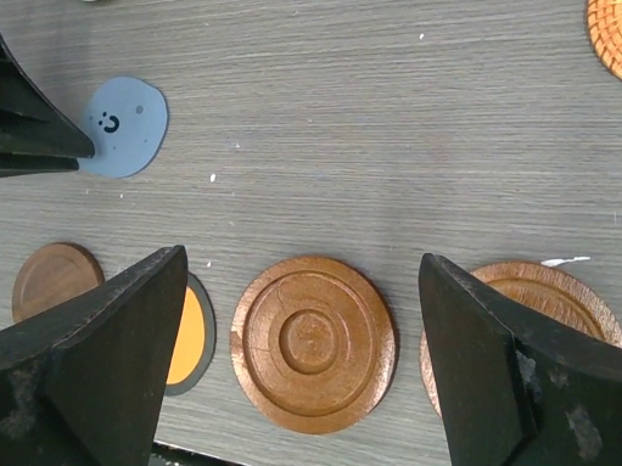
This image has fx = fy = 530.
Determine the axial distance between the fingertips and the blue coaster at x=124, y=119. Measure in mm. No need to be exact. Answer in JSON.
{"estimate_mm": 232}
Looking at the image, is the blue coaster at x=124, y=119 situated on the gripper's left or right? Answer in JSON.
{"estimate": "left"}
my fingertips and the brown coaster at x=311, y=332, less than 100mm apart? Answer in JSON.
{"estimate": false}
